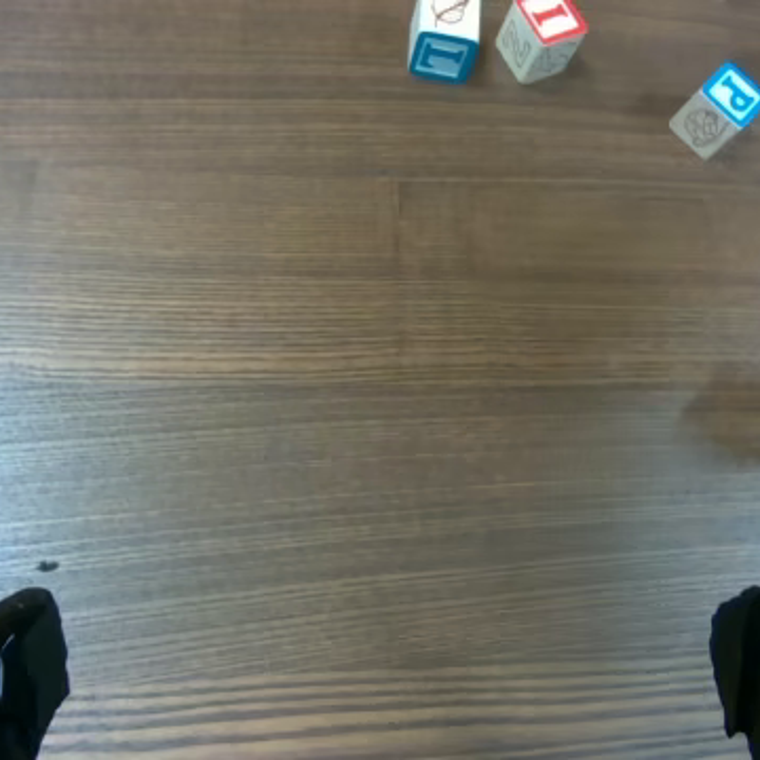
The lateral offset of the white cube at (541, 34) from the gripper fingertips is 70 mm to the right.
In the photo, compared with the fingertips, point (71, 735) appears lower.
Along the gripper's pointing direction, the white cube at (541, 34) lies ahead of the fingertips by 309 mm.
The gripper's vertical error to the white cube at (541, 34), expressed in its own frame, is 78 mm up.
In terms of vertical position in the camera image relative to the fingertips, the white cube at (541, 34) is further up.
